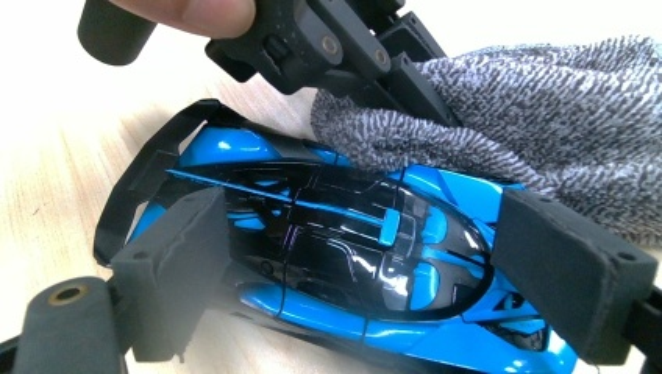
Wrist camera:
Give the depth of the blue toy car at 344,264 relative to the camera. Give it in millimetres.
Approximately 94 mm
Depth reading at the spot at pixel 22,69 in millimetres?
Approximately 205 mm
Quick one: depth of the spot at pixel 266,170 in millimetres?
Approximately 115 mm
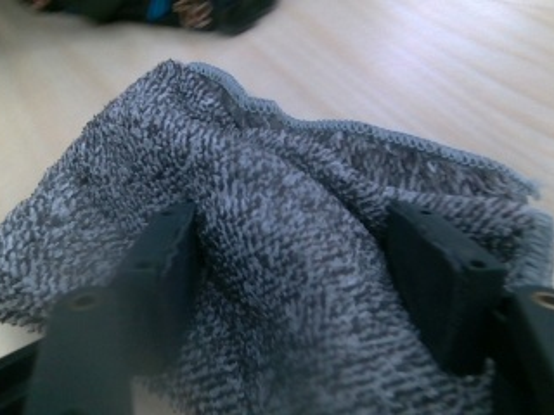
Give the depth of the spot at pixel 385,173 relative to the camera. Give it in millimetres.
Approximately 105 mm
Depth reading at the grey cloth at 284,234 in millimetres?
Approximately 85 mm
Quick one: depth of the spot at pixel 123,153 in millimetres?
Approximately 106 mm
